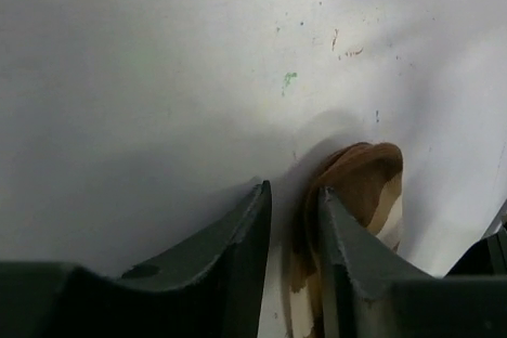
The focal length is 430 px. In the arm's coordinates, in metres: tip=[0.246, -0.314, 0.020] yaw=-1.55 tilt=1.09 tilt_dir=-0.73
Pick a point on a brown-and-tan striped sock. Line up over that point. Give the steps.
Brown-and-tan striped sock: pixel (365, 171)
Spot straight below the gripper: (269, 189)
Gap right in the picture: about 0.050 m
Gap up in the picture: about -0.001 m
Picture right, in the arm's axes = (cos(yaw), sin(yaw)) = (cos(-1.55), sin(-1.55)) = (0.021, -1.000)
Picture up, in the arm's axes = (-sin(yaw), cos(yaw)) = (1.000, 0.021)
Move = gap right * picture right + gap up * picture up = 0.050 * (0.021, -1.000) + (-0.001) * (1.000, 0.021) = (0.000, -0.050) m
New position = tip + move = (0.246, -0.314) + (0.000, -0.050) = (0.246, -0.364) m
Distance to move = sqrt(0.000^2 + (-0.050)^2) = 0.050 m
Lined up before moving (within 0.02 m)? 0.050 >= 0.02, so no
